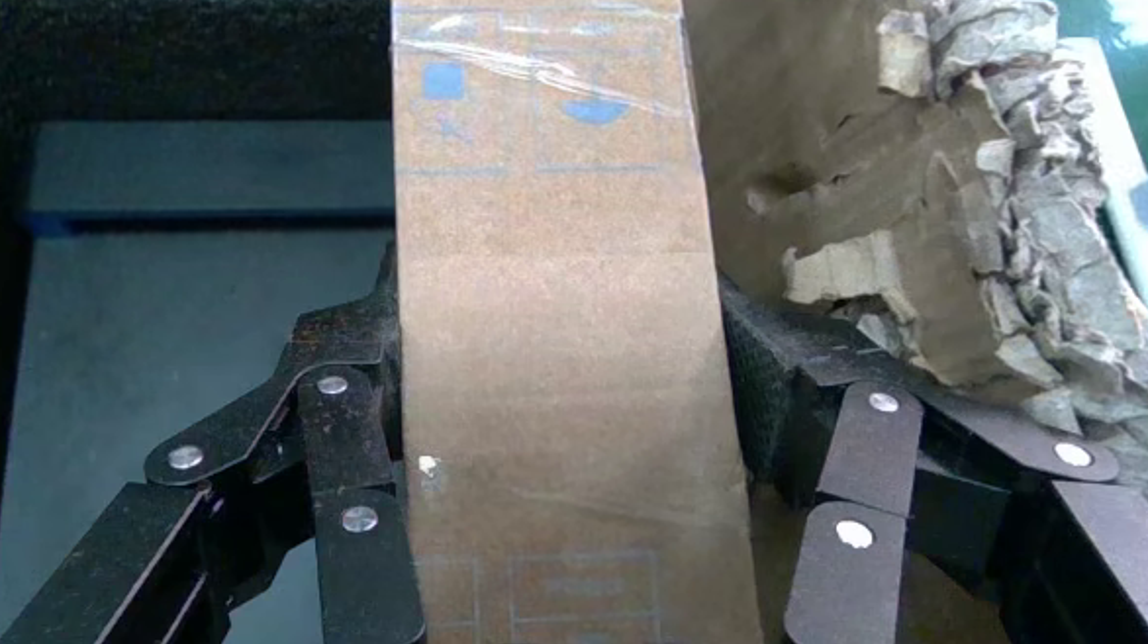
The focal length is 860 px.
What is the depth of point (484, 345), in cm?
13.0
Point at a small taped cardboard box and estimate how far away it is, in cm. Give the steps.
Location: (576, 480)
Edge pixels: (400, 291), (712, 258)
Apparent span = √((712 − 400)² + (291 − 258)²) = 314 px
True span ≈ 4.9 cm
Distance = focal length × true span ÷ apparent span = 860 × 4.9 ÷ 314 = 13.4 cm
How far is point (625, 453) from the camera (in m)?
0.13
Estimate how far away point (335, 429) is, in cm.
10.4
